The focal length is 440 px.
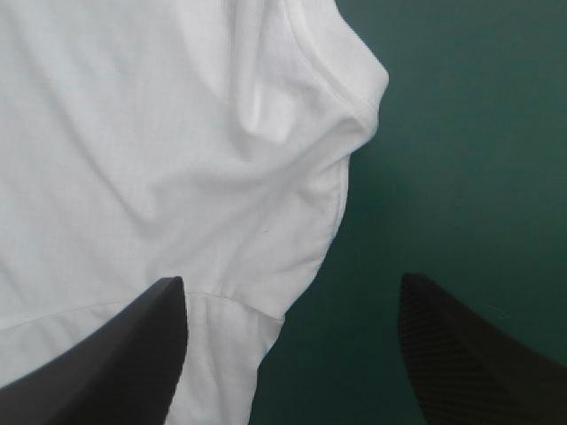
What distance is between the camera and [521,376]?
0.233 ft

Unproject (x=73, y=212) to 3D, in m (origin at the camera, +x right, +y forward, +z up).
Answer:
(-0.121, 0.254, -0.012)

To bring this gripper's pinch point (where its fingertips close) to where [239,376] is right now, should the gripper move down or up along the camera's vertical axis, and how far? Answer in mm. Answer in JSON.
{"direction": "down", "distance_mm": 76}

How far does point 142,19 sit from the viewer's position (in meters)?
0.237

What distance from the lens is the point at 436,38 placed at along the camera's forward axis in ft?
0.734

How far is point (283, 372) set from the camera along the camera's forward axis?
10.01 inches

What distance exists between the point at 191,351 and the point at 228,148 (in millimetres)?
122

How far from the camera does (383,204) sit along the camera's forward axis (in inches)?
9.32

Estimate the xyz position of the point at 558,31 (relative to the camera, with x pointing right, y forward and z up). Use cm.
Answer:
(13.6, 21.7, 7.9)

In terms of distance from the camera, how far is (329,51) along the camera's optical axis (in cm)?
23.0

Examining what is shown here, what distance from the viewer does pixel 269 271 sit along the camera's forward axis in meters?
0.248

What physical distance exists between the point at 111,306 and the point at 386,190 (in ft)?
0.568

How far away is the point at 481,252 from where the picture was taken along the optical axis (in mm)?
234

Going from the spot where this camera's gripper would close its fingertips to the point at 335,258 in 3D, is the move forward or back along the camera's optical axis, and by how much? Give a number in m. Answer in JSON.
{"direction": "forward", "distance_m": 0.121}

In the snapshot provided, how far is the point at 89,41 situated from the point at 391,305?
219 mm

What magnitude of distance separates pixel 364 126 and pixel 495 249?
95mm

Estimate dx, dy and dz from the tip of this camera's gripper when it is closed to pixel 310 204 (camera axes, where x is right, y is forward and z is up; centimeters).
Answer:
(1.4, 11.9, 2.5)

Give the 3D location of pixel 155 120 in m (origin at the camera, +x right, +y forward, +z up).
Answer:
(-0.071, 0.243, 0.040)

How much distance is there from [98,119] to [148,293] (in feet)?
0.549

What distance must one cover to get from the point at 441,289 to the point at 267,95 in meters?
0.157

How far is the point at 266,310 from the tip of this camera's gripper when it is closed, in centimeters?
13.4

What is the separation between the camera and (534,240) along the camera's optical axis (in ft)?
0.755
